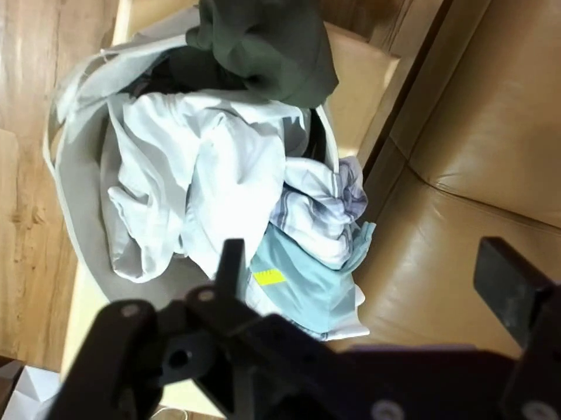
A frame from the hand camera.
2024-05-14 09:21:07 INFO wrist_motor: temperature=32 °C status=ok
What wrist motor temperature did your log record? The log recorded a wrist motor temperature of 32 °C.
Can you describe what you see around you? I'm looking down at a pale, open bag or basket with fabric items in it, and more folded or crumpled cloth lies beside it. To the right is brown, leather-like upholstery, and wood-look flooring shows on the left. Black gripper parts are visible along the bottom and right of the view.
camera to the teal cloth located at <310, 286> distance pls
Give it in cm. Roughly 53.6cm
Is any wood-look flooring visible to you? Yes, wood-look flooring is visible.
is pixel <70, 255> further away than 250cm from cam No
